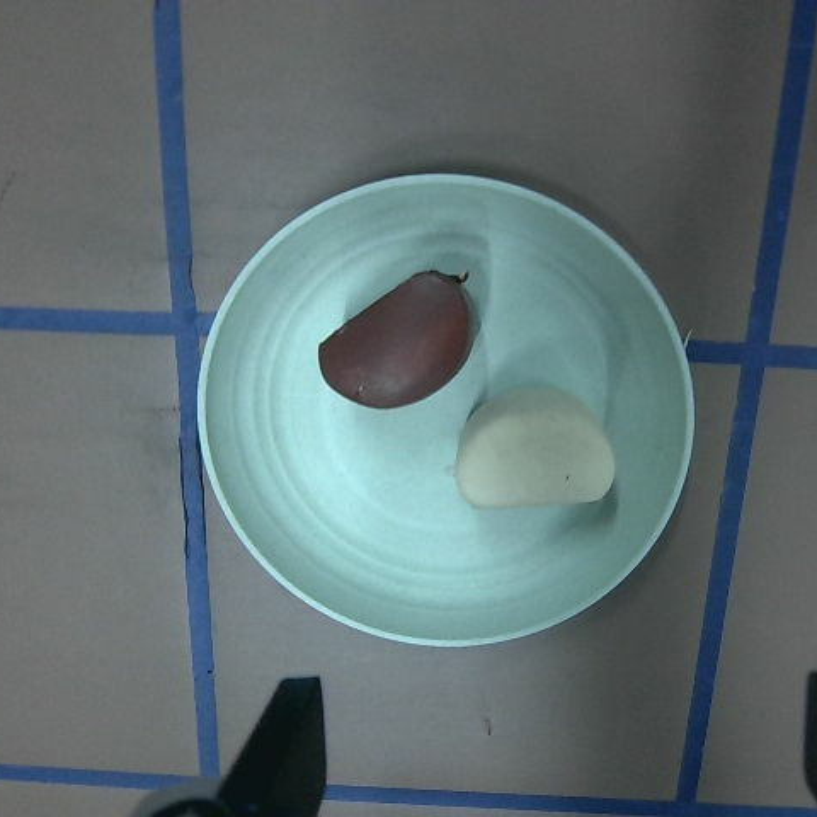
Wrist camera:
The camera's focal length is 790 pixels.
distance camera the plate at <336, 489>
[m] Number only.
0.348
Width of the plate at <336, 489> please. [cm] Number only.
19.7
